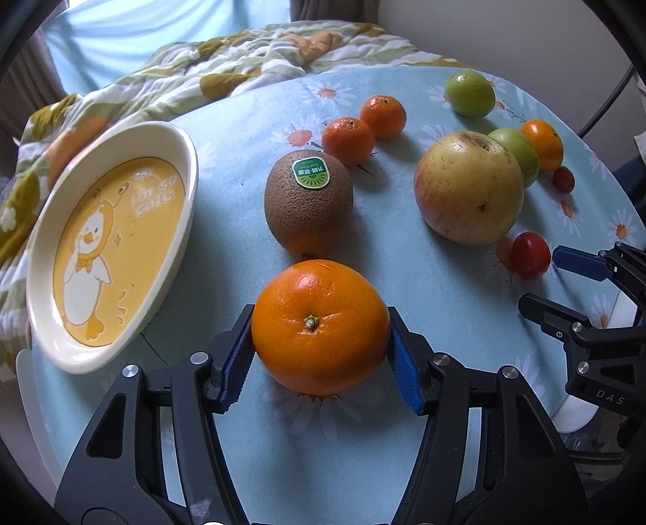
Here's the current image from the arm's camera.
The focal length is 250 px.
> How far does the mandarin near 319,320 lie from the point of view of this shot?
From the lens, the mandarin near 319,320 is about 8.3cm away.
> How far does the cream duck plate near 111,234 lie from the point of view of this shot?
From the lens, the cream duck plate near 111,234 is about 14.2cm away.
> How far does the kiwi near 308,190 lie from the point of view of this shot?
From the lens, the kiwi near 308,190 is about 12.1cm away.
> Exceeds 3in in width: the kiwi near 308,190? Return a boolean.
false
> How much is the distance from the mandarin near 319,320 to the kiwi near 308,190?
As the crow flies, the mandarin near 319,320 to the kiwi near 308,190 is 6.5cm.
